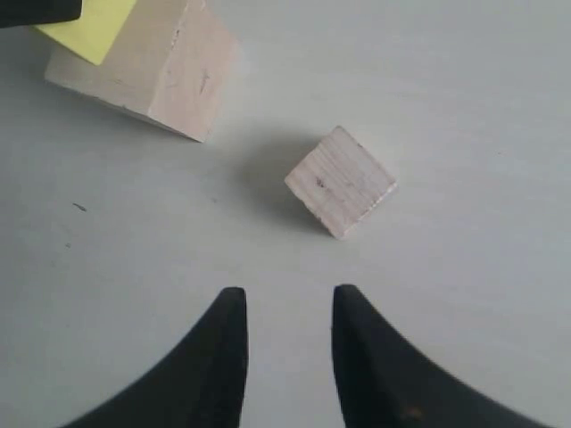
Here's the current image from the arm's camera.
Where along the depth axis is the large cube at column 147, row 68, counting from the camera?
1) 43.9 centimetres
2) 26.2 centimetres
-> 2
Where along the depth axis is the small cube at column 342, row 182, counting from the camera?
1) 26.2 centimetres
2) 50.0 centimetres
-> 1
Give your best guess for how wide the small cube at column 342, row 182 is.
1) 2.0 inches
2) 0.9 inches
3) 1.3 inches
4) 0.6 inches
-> 1
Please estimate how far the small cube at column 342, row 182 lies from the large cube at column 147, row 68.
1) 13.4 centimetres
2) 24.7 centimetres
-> 1
